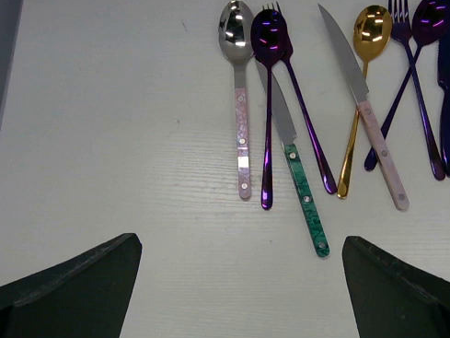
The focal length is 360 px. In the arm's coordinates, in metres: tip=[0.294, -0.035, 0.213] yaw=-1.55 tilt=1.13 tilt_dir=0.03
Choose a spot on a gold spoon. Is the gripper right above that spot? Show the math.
Gold spoon: pixel (373, 26)
Going straight down, the gripper lands at: (251, 270)
Error right in the picture ≈ 0.121 m
Error up in the picture ≈ 0.243 m
Picture right, in the arm's axes = (cos(yaw), sin(yaw)) = (cos(-1.55), sin(-1.55)) = (0.021, -1.000)
Picture up, in the arm's axes = (-sin(yaw), cos(yaw)) = (1.000, 0.021)
Move = error right × picture right + error up × picture up = 0.121 × (0.021, -1.000) + 0.243 × (1.000, 0.021) = (0.246, -0.116) m
New position = tip + move = (0.294, -0.035) + (0.246, -0.116) = (0.540, -0.151) m
Length of the move = √(0.246² + (-0.116)²) = 0.272 m
Lined up (within 0.02 m)? 0.272 ≥ 0.02, so no
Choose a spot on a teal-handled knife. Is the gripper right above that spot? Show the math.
Teal-handled knife: pixel (285, 127)
Going straight down, the gripper lands at: (251, 270)
Error right in the picture ≈ 0.033 m
Error up in the picture ≈ 0.143 m
Picture right, in the arm's axes = (cos(yaw), sin(yaw)) = (cos(-1.55), sin(-1.55)) = (0.021, -1.000)
Picture up, in the arm's axes = (-sin(yaw), cos(yaw)) = (1.000, 0.021)
Move = error right × picture right + error up × picture up = 0.033 × (0.021, -1.000) + 0.143 × (1.000, 0.021) = (0.144, -0.030) m
New position = tip + move = (0.294, -0.035) + (0.144, -0.030) = (0.438, -0.065) m
Length of the move = √(0.144² + (-0.030)²) = 0.147 m
Lined up (within 0.02 m)? 0.147 ≥ 0.02, so no
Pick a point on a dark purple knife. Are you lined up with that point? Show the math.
Dark purple knife: pixel (448, 43)
Going straight down, the gripper lands at: (251, 270)
Error right in the picture ≈ 0.208 m
Error up in the picture ≈ 0.238 m
Picture right, in the arm's axes = (cos(yaw), sin(yaw)) = (cos(-1.55), sin(-1.55)) = (0.021, -1.000)
Picture up, in the arm's axes = (-sin(yaw), cos(yaw)) = (1.000, 0.021)
Move = error right × picture right + error up × picture up = 0.208 × (0.021, -1.000) + 0.238 × (1.000, 0.021) = (0.242, -0.203) m
New position = tip + move = (0.294, -0.035) + (0.242, -0.203) = (0.536, -0.238) m
Length of the move = √(0.242² + (-0.203)²) = 0.316 m
Lined up (within 0.02 m)? 0.316 ≥ 0.02, so no
